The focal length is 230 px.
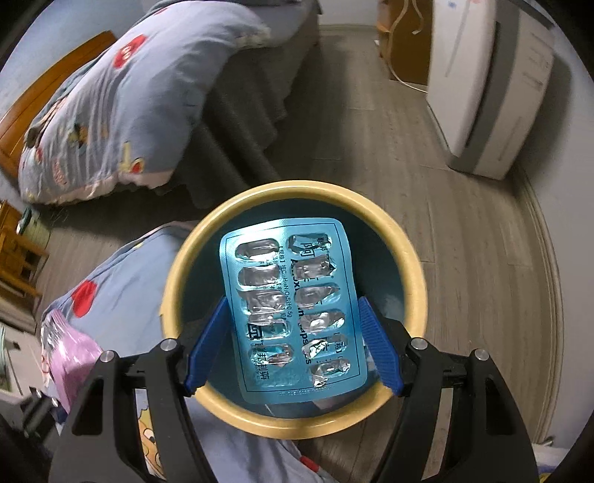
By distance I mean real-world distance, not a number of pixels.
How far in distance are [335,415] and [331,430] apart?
1.4 centimetres

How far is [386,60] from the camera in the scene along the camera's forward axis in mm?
818

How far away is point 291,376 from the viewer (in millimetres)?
99

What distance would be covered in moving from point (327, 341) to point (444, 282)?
43.8 centimetres

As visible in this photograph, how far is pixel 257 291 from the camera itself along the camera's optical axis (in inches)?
4.28

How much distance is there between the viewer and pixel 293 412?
160 mm

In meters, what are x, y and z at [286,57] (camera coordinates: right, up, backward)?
(-0.024, 0.612, -0.567)

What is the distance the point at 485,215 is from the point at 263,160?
22.98 inches

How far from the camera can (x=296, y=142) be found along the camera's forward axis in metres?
0.682

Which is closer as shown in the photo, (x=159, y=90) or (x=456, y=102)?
(x=159, y=90)

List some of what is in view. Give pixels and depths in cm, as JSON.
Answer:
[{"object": "empty blister pack", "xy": [291, 316], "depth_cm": 10.5}, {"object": "trash bin", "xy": [418, 275], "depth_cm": 17.8}]

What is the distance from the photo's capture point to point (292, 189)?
0.248 m

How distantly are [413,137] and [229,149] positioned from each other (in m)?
0.600

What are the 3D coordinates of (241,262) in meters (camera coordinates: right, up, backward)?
(-0.026, -0.010, -0.112)

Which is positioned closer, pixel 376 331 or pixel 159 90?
pixel 376 331

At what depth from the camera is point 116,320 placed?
0.243 m

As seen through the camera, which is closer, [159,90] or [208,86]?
[159,90]

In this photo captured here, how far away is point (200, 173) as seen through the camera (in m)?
0.379
